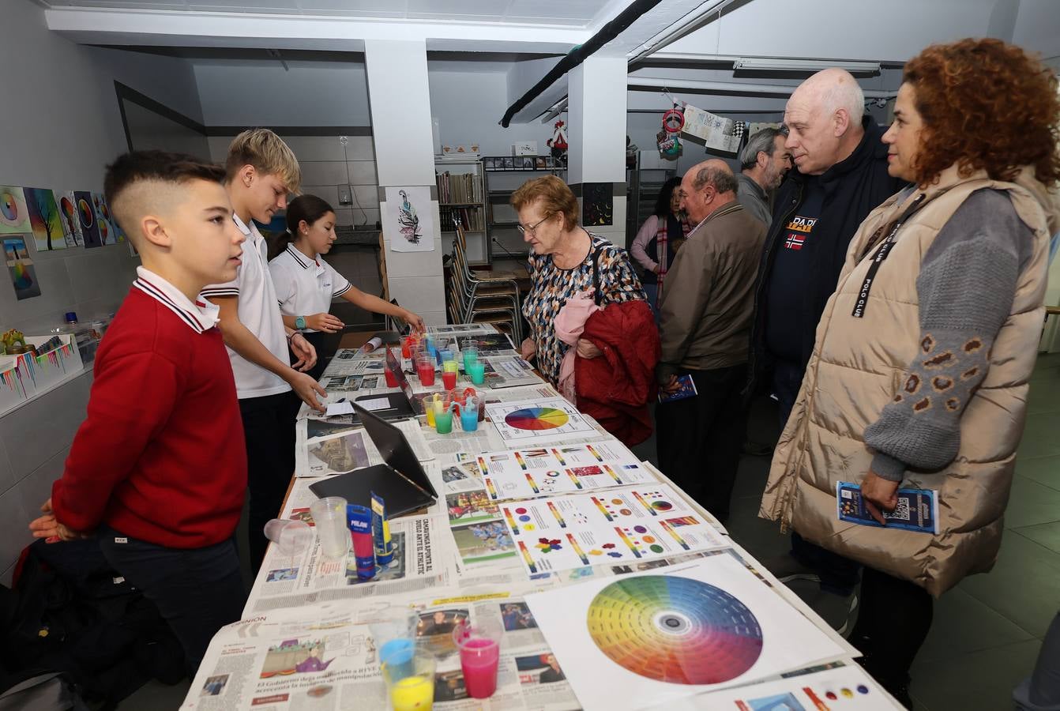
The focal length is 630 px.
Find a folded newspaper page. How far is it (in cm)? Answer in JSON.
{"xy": [340, 574], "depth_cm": 103.2}
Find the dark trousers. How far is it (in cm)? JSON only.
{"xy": [802, 549], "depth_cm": 179.7}
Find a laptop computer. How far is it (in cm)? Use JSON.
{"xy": [386, 475], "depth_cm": 132.3}
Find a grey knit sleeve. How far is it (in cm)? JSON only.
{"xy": [952, 334], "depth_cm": 104.8}
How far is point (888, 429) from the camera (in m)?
1.12
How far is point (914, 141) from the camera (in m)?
1.16
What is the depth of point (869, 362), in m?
1.19
